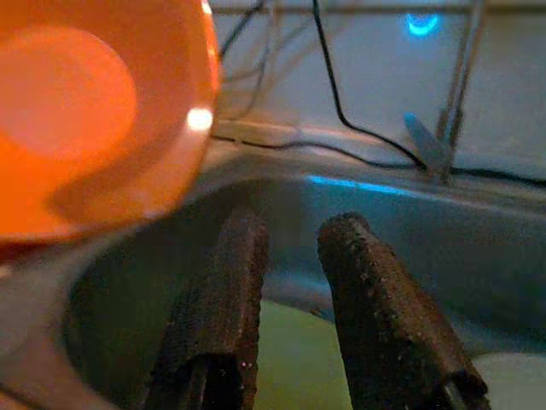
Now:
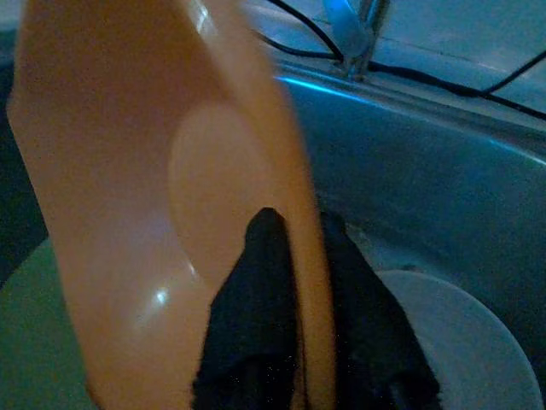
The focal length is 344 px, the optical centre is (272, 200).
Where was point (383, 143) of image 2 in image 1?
[474, 235]
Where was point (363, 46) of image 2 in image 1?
[444, 157]
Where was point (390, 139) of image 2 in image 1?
[480, 231]
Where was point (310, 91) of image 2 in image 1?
[403, 196]
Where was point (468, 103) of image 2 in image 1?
out of view
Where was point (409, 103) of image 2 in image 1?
[492, 200]
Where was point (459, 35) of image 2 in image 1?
[528, 140]
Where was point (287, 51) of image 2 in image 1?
[375, 165]
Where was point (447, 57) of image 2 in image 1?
[520, 158]
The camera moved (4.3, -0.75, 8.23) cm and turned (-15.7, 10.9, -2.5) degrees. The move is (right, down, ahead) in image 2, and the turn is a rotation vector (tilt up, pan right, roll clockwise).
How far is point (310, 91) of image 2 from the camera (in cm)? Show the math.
Match in image 1: (403, 196)
Lens distortion: small
Corrected for the turn = (403, 196) rotated by (15.7, -10.9, 2.5) degrees = (338, 106)
Parallax in x = 338 - 310 = 28 px
Pixels from centre = 338 - 272 = 66 px
Depth = (focal length * move right - pixels from centre * move ahead) / parallax = (344 * 4.3 - 66 * 8.23) / 28 = (1479.2 - 543.18) / 28 = 936.02 / 28 = 33.4 cm
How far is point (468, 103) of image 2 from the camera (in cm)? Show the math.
Match in image 1: out of view, so can't triangulate
Depth by eye ≈ 35.7 cm
